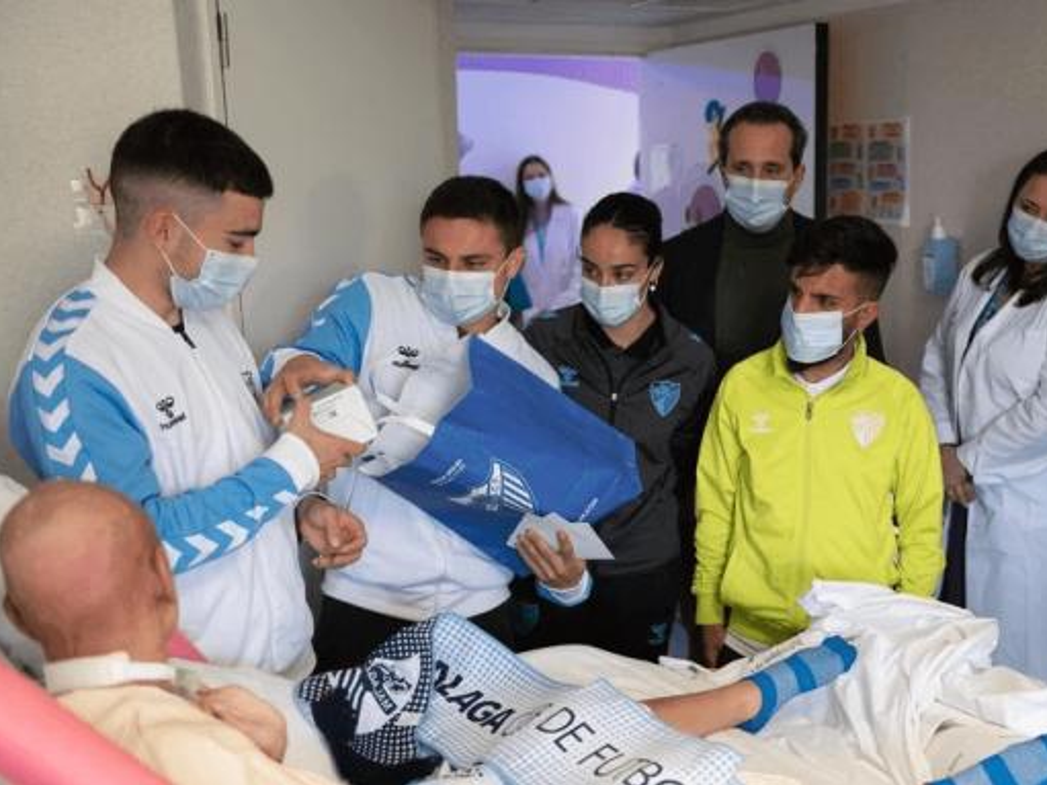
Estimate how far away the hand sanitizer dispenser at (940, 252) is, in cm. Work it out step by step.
Edge pixels: (939, 217), (938, 296)
Real size ≈ 25.8 cm
Size in pixels = √((939 − 938)² + (296 − 217)²) = 79 px
Focal length ≈ 1190 px
Distance = focal length × real size / size in pixels = 1190 × 25.8 / 79 = 388.6 cm
